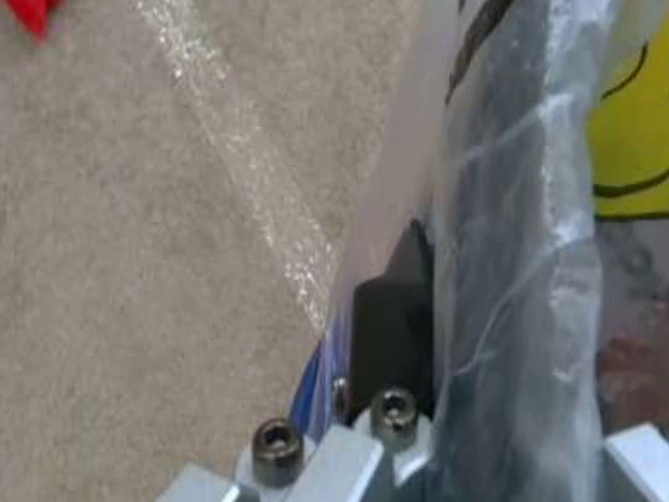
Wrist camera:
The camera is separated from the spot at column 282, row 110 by 0.503 meters.
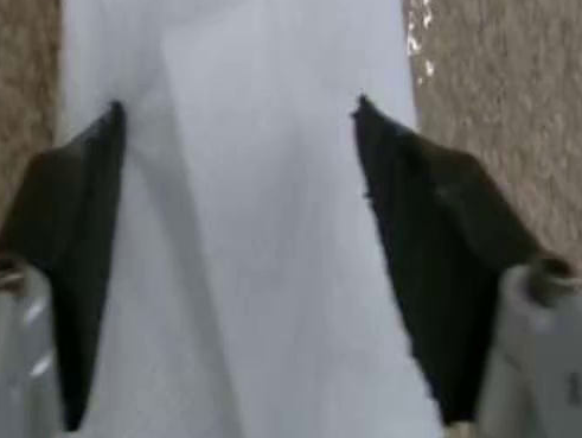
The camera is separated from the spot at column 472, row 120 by 0.183 meters.
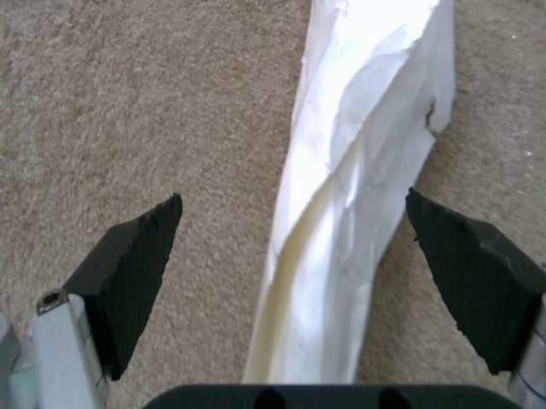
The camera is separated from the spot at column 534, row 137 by 0.186 meters.
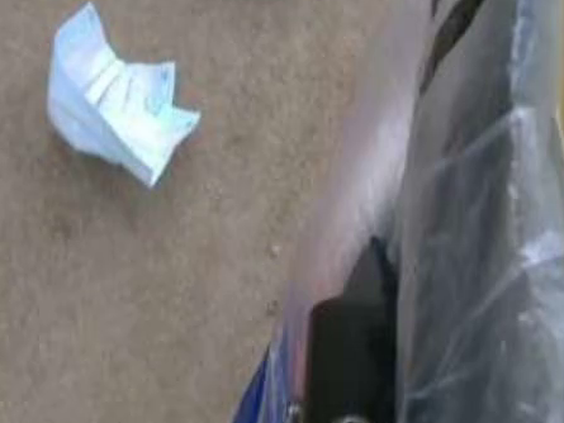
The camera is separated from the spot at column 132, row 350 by 0.460 meters.
